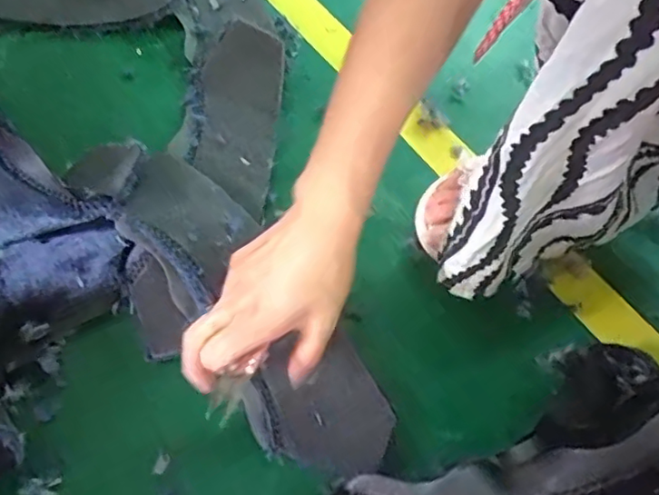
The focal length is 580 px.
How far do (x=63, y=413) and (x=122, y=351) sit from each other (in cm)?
6.1

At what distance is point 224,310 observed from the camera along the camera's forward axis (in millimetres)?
388

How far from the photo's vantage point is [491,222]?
34.3 cm

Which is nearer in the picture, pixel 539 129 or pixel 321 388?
pixel 539 129

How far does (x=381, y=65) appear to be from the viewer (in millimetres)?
351

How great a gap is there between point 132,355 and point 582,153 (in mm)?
348

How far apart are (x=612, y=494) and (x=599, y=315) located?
226mm

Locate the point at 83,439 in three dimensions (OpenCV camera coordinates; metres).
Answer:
(-0.182, 0.142, 0.427)

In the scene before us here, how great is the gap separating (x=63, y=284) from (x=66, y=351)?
0.173ft

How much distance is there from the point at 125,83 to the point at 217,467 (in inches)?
14.78

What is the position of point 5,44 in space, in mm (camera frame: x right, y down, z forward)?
(-325, -203, 547)

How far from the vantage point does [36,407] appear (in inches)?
16.59

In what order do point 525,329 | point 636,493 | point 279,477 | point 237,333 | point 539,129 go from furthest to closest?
point 525,329 > point 279,477 > point 237,333 > point 636,493 > point 539,129

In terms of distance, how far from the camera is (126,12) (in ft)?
1.830

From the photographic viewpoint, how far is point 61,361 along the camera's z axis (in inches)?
17.09

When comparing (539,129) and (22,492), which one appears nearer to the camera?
(539,129)

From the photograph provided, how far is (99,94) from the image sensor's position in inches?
22.36

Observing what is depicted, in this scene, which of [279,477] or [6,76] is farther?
[6,76]

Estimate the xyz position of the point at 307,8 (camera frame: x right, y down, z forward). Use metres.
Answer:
(-0.025, -0.271, 0.644)

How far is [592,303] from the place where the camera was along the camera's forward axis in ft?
1.742

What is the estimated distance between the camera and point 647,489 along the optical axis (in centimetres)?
32.3

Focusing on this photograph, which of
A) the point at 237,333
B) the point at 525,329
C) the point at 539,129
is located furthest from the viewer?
the point at 525,329

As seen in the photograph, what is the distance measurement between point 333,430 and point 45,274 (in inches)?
10.05
